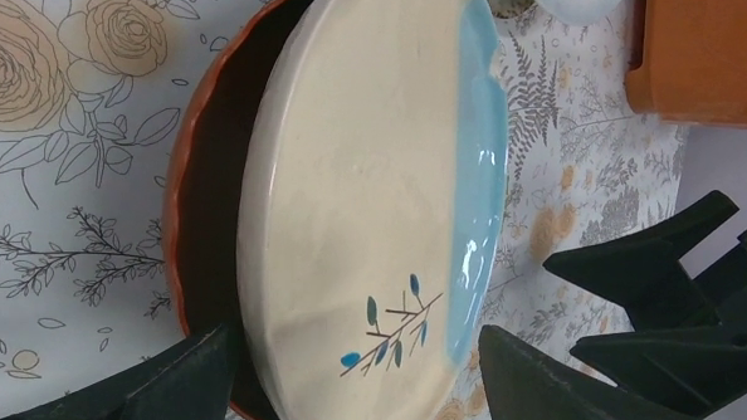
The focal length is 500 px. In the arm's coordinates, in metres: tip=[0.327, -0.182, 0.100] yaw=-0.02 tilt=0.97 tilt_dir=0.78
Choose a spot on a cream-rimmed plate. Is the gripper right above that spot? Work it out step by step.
Cream-rimmed plate: at (372, 204)
Going straight down, the gripper lands at: (322, 322)
Gap right in the picture ≈ 0.032 m
Gap up in the picture ≈ 0.036 m
Picture right, in the arm's axes = (cos(yaw), sin(yaw)) = (cos(-0.02), sin(-0.02)) = (1.000, -0.020)
Picture up, in the arm's axes = (-sin(yaw), cos(yaw)) = (0.020, 1.000)
Move = gap right · picture right + gap up · picture up = 0.032 · (1.000, -0.020) + 0.036 · (0.020, 1.000) = (0.033, 0.035) m
Target = tip + move = (0.327, -0.182) + (0.033, 0.035) = (0.360, -0.147) m
Distance to move = √(0.033² + 0.035²) = 0.048 m
Lined up (within 0.02 m)? 0.048 ≥ 0.02, so no
